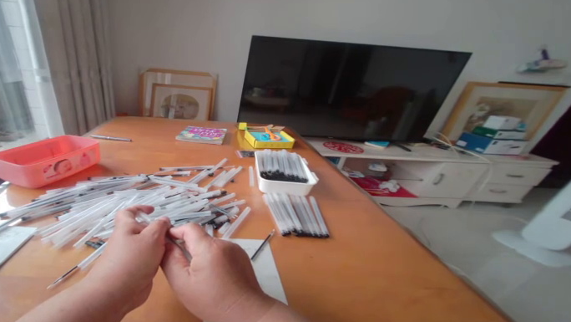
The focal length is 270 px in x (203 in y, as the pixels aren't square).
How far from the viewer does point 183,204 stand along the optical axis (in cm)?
46.9

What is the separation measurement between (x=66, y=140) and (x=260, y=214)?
56.6 centimetres

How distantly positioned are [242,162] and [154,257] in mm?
537

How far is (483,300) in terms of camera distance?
459 mm

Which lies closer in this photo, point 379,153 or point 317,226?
point 317,226

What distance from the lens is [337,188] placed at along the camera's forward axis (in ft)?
2.331

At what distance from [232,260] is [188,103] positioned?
1.614 m

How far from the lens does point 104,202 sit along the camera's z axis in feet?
1.403

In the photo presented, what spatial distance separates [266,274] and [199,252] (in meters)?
0.172

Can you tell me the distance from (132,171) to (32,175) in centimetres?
21.5

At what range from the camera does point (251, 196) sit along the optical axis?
0.598 metres

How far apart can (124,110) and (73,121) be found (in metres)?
0.680

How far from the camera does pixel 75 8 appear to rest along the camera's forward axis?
0.806 metres

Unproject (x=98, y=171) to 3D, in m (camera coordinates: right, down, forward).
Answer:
(-0.483, 0.039, 0.598)

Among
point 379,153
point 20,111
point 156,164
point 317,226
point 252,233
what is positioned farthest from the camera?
point 379,153

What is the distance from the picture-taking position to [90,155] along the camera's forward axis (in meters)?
0.542

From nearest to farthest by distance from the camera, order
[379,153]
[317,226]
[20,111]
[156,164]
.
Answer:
[317,226] < [156,164] < [20,111] < [379,153]

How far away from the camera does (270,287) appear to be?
36.8 cm

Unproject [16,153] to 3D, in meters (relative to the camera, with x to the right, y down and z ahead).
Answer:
(-0.609, -0.019, 0.471)

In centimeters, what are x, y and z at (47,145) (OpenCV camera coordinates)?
(-60.1, -5.1, 54.7)

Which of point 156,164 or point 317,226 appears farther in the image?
point 156,164

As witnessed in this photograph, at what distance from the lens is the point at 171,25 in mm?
1438
